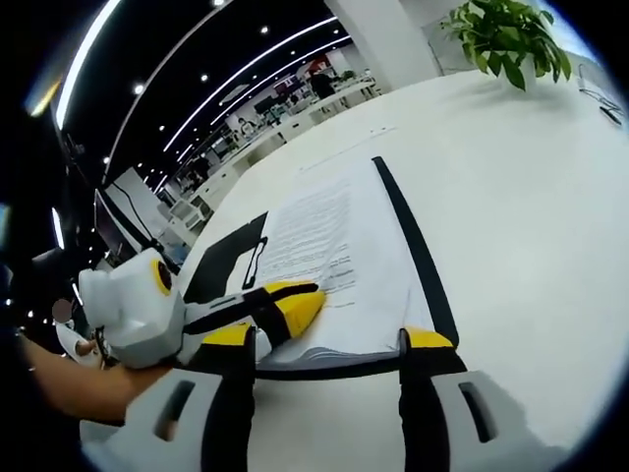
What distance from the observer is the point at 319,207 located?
0.964 ft

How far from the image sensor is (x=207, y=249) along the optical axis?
1.659ft

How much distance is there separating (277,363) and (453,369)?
0.444 ft

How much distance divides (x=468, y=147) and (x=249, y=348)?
0.35 m

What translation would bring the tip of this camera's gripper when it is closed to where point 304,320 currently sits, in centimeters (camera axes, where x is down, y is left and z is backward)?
(0.1, 1.9, -3.0)

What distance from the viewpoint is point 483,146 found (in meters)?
0.21

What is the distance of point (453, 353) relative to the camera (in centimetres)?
9.9

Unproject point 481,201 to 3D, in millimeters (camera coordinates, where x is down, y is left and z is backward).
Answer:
(-40, -159, -162)

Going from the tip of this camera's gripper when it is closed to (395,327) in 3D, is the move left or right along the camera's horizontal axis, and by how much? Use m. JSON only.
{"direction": "right", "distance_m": 0.046}

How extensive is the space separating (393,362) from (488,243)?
0.400ft

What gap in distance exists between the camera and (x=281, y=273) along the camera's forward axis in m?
0.24

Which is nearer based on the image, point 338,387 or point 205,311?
point 338,387

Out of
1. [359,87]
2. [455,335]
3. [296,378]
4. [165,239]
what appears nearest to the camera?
[455,335]

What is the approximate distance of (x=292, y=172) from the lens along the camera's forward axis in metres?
0.53

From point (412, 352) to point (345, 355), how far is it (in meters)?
0.05

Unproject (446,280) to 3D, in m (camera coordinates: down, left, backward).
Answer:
(0.031, -0.095, -0.137)

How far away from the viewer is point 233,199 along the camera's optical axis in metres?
0.74

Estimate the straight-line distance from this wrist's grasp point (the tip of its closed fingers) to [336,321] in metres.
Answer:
0.03

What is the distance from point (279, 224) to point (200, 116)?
6.21 meters

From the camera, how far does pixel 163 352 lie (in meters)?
0.09

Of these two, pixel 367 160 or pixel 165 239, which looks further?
pixel 165 239

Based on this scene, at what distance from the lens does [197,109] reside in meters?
3.81

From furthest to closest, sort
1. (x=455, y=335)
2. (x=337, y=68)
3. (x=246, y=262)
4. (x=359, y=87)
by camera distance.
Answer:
(x=337, y=68)
(x=359, y=87)
(x=246, y=262)
(x=455, y=335)

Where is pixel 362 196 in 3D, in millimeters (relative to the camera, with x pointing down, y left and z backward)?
(-57, -51, -258)

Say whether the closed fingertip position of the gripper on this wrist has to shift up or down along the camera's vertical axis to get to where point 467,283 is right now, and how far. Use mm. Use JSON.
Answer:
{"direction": "up", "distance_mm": 30}

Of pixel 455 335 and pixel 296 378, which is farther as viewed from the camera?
pixel 296 378

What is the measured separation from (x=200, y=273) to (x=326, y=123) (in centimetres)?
79.3
